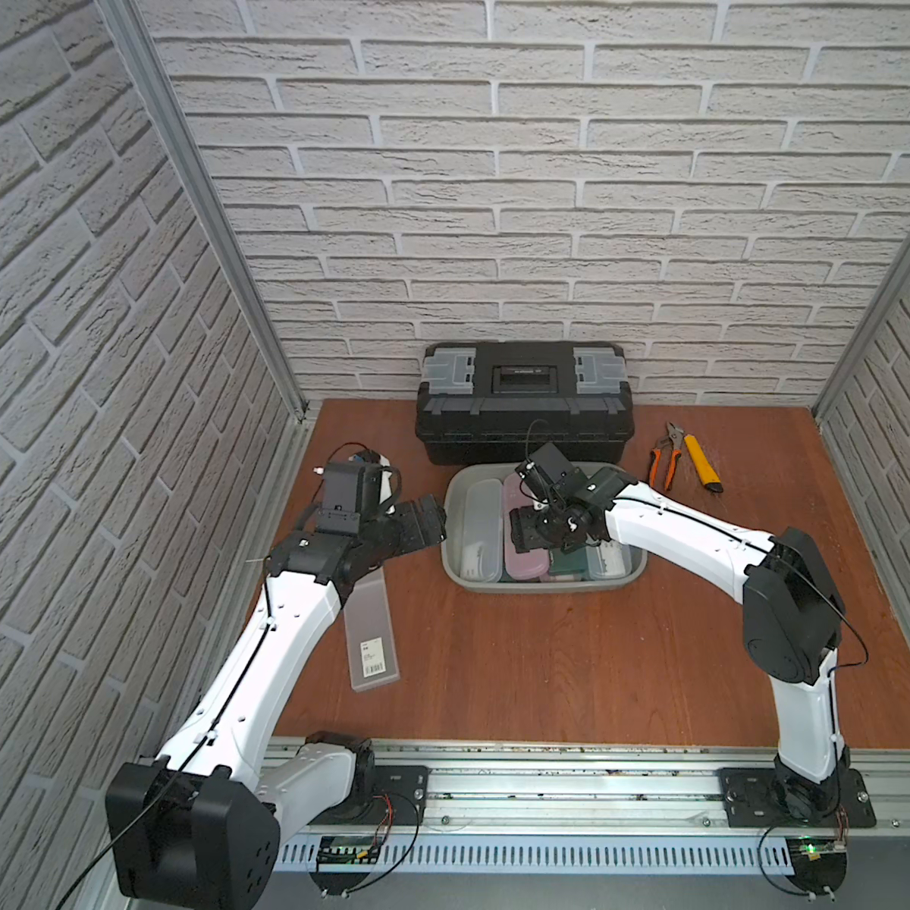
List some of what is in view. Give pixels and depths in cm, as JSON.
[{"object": "orange handled pliers", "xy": [673, 436], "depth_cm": 117.1}, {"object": "black plastic toolbox", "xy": [535, 400], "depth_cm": 99.8}]
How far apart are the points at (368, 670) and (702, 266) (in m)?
0.898
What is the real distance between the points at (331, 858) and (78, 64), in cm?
104.7
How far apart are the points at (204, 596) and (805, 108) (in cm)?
121.9
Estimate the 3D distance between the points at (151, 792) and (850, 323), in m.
1.259
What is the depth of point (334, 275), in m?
1.025
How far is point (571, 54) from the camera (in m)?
0.753
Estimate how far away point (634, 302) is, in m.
1.076
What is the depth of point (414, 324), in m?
1.112
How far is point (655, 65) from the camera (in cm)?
76.2
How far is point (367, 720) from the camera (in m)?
0.825
